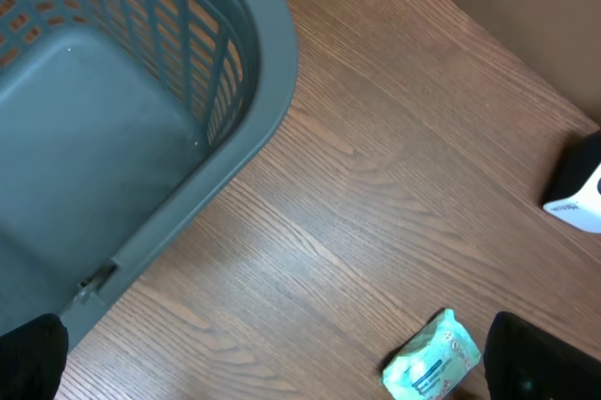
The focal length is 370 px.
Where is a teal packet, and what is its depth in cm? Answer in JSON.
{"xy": [435, 359], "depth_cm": 44.8}
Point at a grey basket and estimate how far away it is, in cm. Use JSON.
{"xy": [91, 108], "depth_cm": 43.5}
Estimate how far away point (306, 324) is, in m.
0.458
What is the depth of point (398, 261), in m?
0.476
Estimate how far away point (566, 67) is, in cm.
48.9
